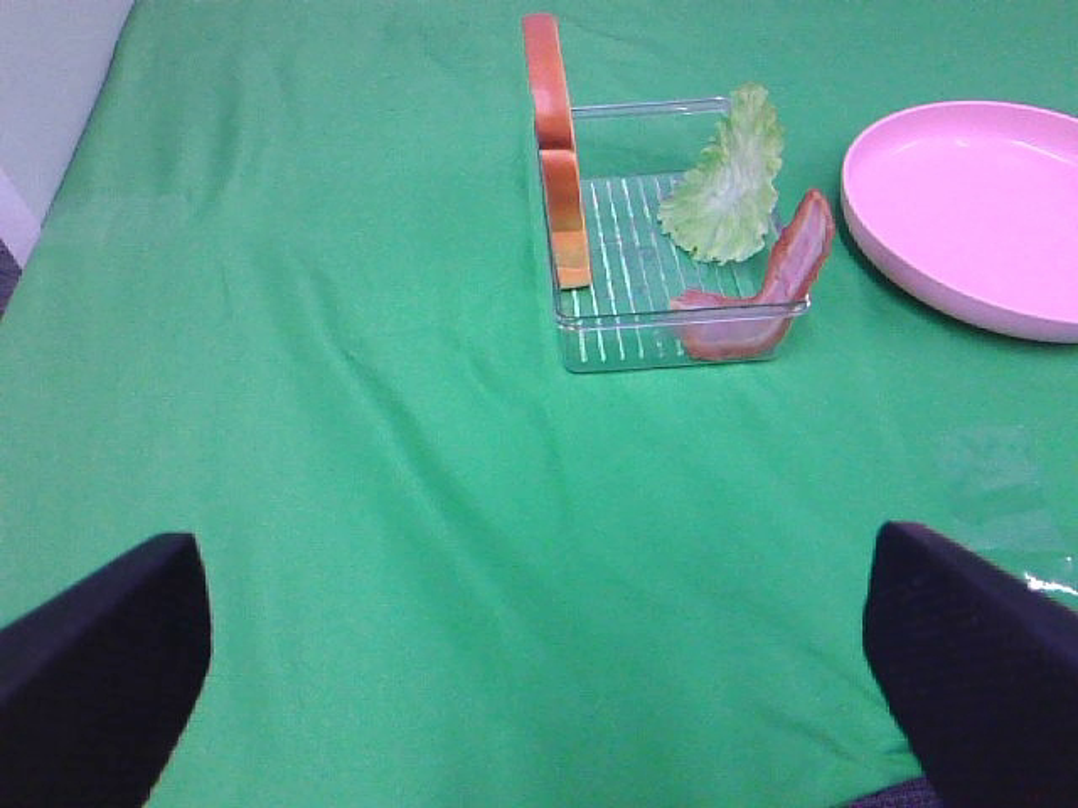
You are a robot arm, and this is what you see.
After spinning the image half a turn, is the lettuce at pixel (716, 211) on the left-hand side? Answer in JSON.
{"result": "yes"}
Dragging the lettuce at pixel (716, 211) to the right in the image: toward the centre or away from the centre? Answer in JSON.
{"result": "away from the centre"}
